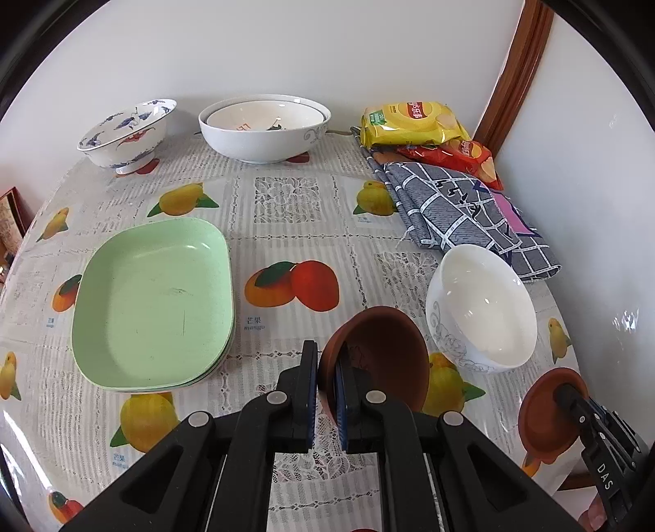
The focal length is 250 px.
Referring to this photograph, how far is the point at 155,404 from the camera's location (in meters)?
0.145

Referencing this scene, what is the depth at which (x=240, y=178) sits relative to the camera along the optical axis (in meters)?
0.281

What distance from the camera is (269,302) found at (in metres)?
0.210

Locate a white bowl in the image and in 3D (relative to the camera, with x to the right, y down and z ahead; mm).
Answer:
[483, 311], at (166, 27, 223)

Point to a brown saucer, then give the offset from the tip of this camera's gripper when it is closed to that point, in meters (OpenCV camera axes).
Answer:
(381, 352), offset (0.034, 0.004, 0.009)

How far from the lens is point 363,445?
6.5 centimetres

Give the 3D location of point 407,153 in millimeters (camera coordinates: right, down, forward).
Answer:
(148, -231, 381)

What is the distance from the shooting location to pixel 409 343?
131 mm

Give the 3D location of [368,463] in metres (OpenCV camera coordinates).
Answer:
(0.033, 0.132, 0.150)

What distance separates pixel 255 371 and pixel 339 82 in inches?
19.50

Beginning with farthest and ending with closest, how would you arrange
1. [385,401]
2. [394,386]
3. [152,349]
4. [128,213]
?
[128,213] → [152,349] → [394,386] → [385,401]

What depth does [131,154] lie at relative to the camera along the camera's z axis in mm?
243

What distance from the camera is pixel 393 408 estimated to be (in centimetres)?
7.1

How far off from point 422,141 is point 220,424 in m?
0.436

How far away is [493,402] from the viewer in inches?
7.35

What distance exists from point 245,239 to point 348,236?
0.351 feet

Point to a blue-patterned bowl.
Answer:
[127,135]

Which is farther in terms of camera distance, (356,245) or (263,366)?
(356,245)

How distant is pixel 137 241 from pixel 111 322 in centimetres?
7.7

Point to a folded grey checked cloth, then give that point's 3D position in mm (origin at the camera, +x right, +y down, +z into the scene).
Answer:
(463,213), at (150, -77, 233)

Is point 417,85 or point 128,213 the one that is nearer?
point 128,213
